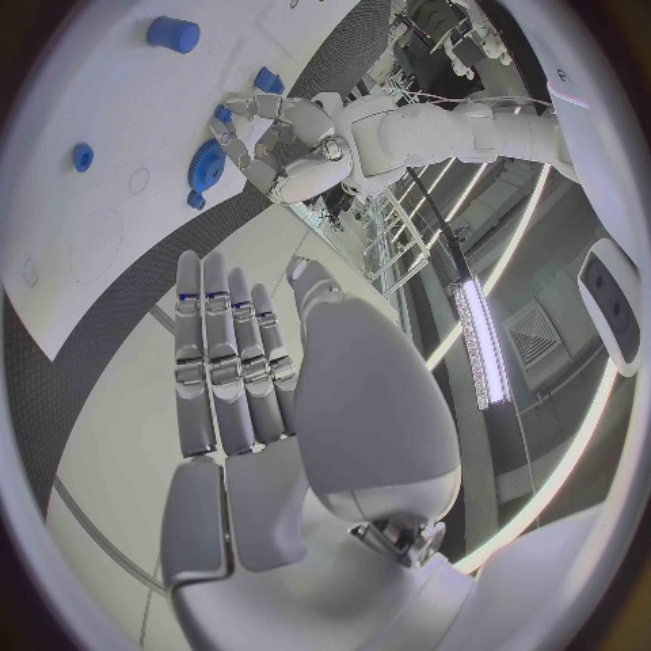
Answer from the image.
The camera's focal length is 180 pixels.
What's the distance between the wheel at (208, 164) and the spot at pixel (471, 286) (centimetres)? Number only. 76.1
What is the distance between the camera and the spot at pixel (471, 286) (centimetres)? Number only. 51.4
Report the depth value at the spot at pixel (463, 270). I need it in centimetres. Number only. 54.8
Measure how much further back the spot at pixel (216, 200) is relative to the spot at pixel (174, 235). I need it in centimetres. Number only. 5.2
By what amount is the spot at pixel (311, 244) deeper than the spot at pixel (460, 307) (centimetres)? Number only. 82.9
